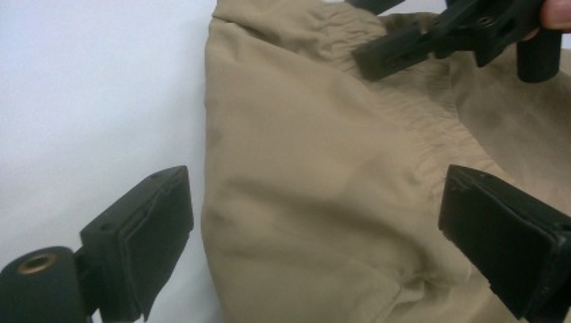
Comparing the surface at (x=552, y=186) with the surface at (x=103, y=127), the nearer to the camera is the surface at (x=103, y=127).
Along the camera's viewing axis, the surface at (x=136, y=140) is 18cm out.
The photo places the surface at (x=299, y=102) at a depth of 20cm.
